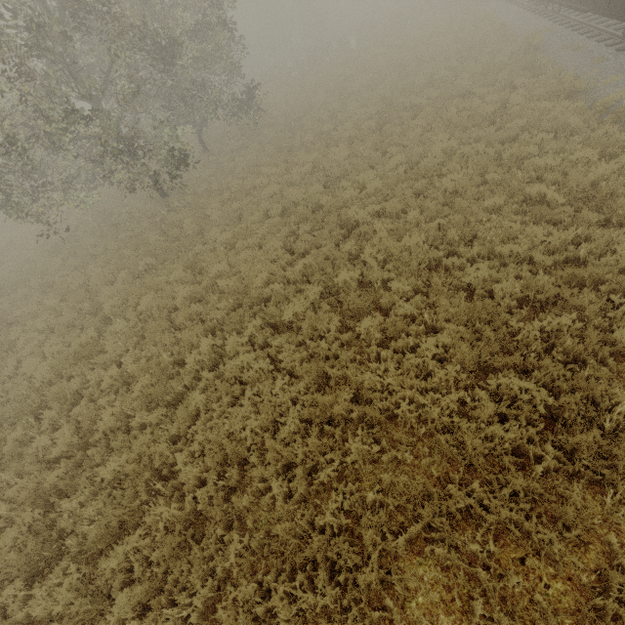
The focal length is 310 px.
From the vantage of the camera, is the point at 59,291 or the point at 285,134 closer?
the point at 59,291

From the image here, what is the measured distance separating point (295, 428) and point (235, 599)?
244 centimetres

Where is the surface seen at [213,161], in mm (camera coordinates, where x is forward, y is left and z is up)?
(20250, 6423, 9777)

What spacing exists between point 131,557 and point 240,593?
2006 mm

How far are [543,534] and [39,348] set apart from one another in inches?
518

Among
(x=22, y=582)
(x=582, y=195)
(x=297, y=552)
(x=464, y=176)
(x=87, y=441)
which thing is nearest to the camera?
(x=297, y=552)

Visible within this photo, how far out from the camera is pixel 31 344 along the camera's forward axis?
10.2 m

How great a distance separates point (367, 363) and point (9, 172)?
15719 millimetres

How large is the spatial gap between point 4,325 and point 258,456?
42.9 feet

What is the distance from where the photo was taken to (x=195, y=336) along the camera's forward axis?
8.02m

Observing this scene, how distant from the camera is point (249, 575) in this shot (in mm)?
4598

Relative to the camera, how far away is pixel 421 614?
12.5 feet

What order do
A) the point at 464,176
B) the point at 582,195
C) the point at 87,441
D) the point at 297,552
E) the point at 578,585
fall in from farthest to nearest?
1. the point at 464,176
2. the point at 582,195
3. the point at 87,441
4. the point at 297,552
5. the point at 578,585

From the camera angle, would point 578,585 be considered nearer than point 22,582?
Yes

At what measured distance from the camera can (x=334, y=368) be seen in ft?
20.7

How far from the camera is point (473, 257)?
294 inches

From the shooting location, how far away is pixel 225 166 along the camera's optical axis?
18.6 metres

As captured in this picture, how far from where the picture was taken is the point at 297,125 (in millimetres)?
19438

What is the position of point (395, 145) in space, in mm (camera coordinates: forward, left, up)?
(13086, -3456, 7013)

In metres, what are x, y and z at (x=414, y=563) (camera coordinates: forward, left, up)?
(4.14, -1.35, -3.34)

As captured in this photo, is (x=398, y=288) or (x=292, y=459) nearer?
(x=292, y=459)

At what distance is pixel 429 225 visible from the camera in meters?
8.50

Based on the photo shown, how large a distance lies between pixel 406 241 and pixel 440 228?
116 centimetres
